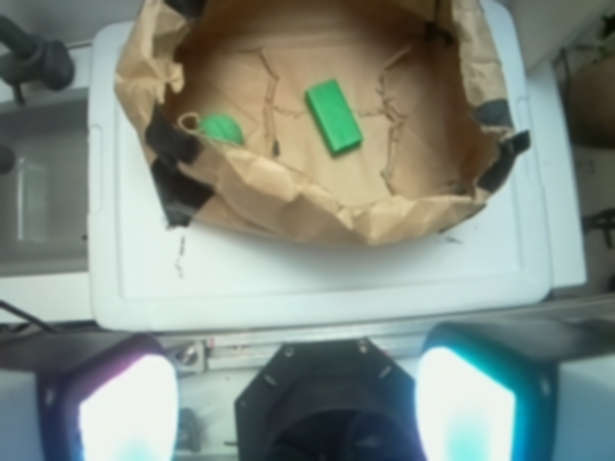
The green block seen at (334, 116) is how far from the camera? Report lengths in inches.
11.4 inches
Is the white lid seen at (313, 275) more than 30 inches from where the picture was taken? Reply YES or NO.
NO
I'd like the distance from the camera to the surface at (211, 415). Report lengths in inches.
11.1 inches
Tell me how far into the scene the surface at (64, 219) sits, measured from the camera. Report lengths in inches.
12.0 inches
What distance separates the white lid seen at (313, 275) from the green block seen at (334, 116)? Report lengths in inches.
5.5 inches
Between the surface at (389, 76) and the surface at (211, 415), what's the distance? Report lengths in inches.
13.6 inches
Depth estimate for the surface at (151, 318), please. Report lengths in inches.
11.0 inches
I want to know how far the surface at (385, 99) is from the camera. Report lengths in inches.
11.9 inches
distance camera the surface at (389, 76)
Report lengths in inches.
12.0 inches
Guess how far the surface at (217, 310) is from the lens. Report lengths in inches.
11.2 inches
